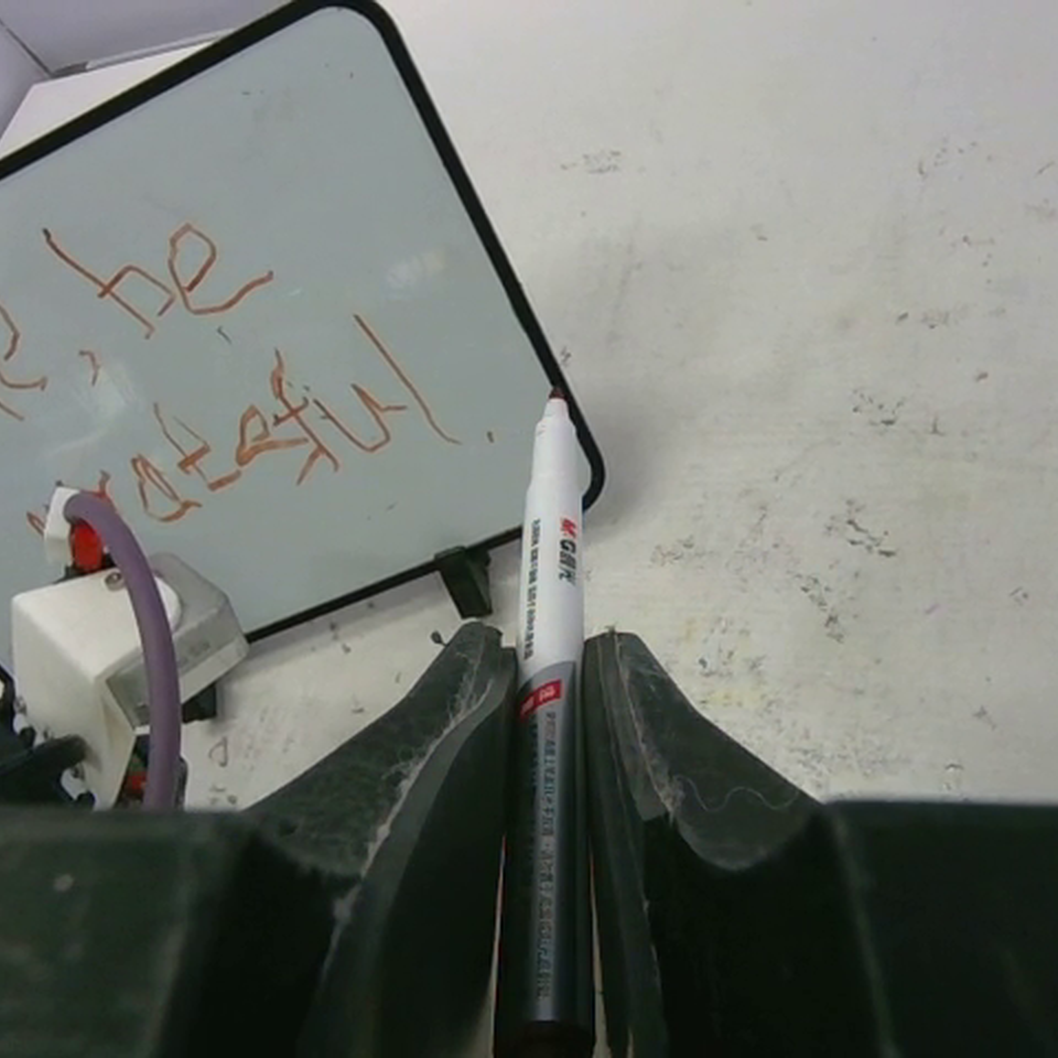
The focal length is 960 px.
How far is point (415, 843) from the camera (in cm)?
6.6
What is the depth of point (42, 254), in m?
0.340
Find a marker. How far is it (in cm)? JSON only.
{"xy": [543, 968], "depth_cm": 9.3}
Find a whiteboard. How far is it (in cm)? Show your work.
Location: (192, 318)
Edge pixels: (22, 150), (276, 626)
Apparent size = sqrt((276 - 22)^2 + (626 - 150)^2) = 540 px
True size: about 20.8 cm
Depth = focal length * true size / apparent size = 960 * 20.8 / 540 = 37.0 cm
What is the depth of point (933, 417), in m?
0.386
